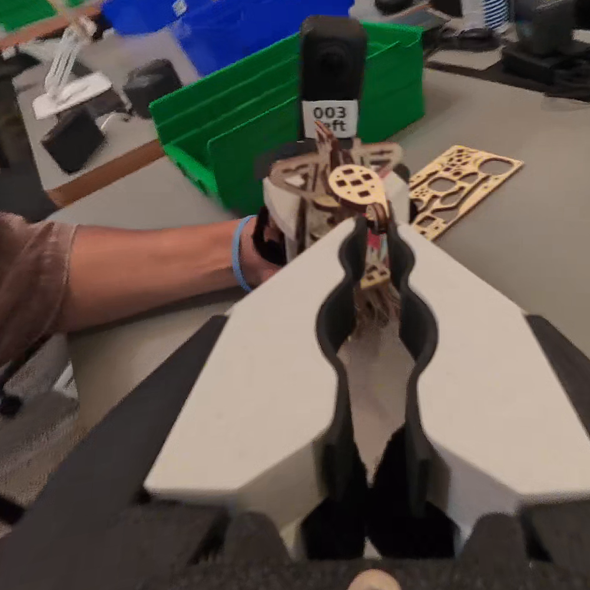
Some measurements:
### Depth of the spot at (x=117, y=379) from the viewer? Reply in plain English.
It's 43.2 cm away.

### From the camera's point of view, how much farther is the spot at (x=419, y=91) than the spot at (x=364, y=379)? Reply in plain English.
Around 22.1 cm deeper.

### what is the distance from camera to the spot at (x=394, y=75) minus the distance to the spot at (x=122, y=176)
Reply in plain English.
Close to -27.3 cm.

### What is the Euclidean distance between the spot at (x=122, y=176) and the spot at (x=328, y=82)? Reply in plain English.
About 54.9 cm.

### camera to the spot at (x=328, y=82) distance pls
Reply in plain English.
31.9 cm, roughly.

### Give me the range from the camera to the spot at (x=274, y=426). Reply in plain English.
About 7.6 cm from the camera.

